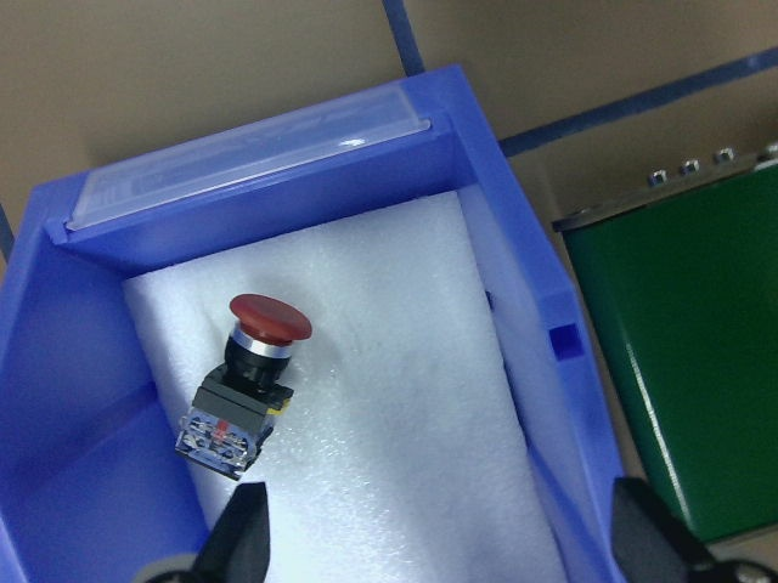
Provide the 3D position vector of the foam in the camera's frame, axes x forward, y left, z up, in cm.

(28.1, -0.1, -8.7)

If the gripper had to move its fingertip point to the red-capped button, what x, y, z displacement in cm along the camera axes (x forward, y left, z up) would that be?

(8.0, 6.4, 4.6)

